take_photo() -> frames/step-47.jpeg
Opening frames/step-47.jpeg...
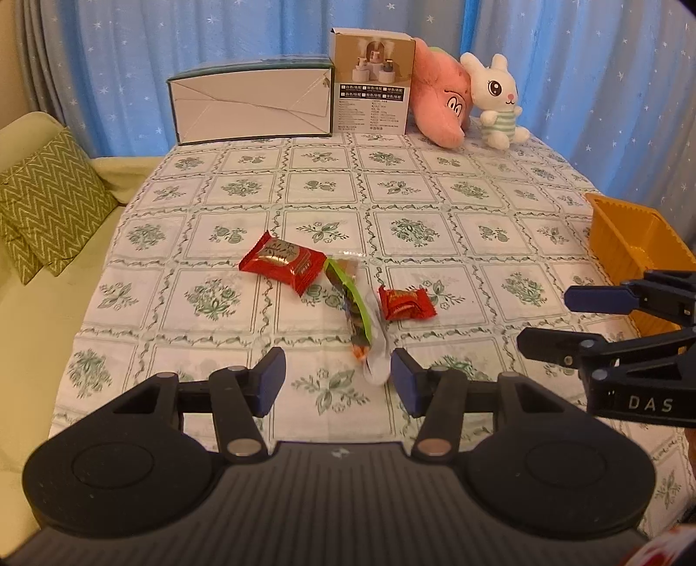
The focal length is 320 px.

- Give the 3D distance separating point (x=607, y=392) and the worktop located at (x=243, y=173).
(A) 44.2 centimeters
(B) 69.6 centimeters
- A
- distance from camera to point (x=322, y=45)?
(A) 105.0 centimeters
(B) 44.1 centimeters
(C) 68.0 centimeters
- C
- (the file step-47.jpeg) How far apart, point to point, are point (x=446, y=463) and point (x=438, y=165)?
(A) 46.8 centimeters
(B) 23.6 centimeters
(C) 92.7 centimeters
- A
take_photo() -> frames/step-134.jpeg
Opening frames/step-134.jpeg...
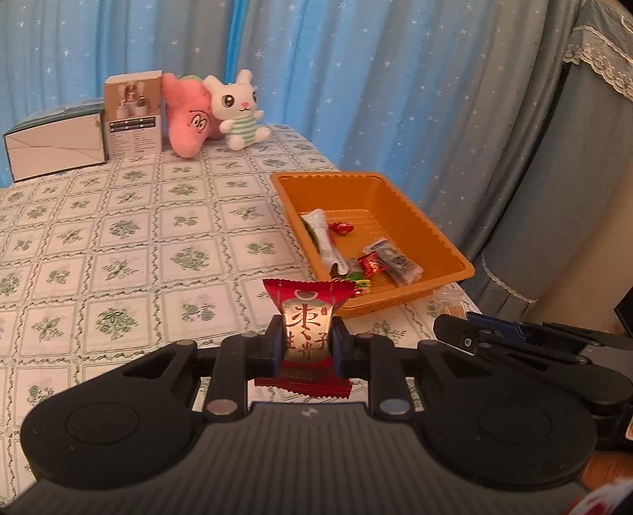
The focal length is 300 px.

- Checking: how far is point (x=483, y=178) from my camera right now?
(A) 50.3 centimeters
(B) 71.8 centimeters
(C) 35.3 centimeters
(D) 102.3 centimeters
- D
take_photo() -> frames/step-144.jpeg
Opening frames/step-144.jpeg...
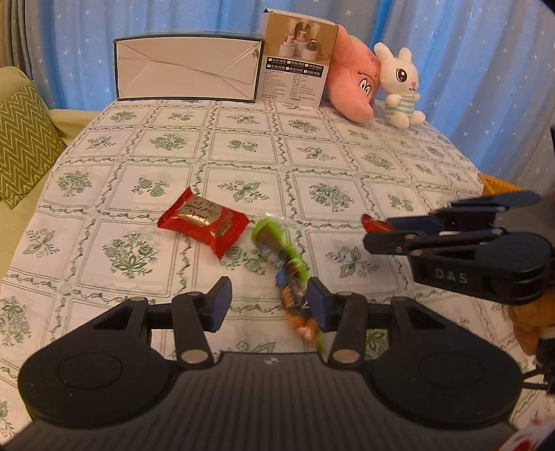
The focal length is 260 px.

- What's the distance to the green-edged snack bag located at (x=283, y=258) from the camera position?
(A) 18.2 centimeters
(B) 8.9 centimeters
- A
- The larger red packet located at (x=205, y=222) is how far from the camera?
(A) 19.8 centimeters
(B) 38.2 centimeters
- A
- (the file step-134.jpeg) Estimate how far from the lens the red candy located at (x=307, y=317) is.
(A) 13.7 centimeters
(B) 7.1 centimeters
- A
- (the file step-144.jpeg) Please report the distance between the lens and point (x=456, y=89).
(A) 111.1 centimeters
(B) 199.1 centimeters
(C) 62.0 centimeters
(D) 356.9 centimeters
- C
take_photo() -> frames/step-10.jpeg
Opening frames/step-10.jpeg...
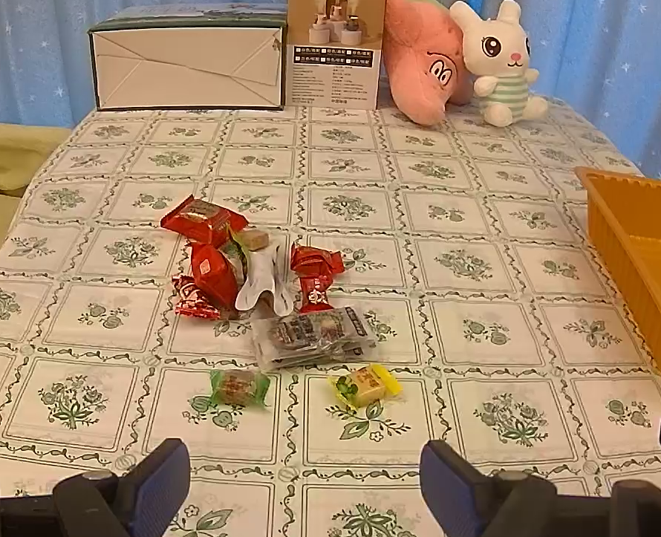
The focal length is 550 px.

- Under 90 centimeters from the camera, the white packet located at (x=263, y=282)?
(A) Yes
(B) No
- A
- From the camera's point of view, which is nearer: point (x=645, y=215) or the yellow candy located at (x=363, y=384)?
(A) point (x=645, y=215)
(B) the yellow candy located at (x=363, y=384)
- B
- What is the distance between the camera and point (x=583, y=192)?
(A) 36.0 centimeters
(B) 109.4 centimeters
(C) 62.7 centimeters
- C
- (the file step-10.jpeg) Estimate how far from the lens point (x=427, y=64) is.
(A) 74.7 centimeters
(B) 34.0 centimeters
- A
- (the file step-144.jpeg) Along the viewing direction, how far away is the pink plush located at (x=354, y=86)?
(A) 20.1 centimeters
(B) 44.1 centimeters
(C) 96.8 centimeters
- B
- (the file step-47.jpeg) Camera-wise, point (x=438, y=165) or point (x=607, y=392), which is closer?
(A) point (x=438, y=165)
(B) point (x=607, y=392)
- B
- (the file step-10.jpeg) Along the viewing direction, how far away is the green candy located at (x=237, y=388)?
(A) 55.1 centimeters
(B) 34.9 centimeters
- B
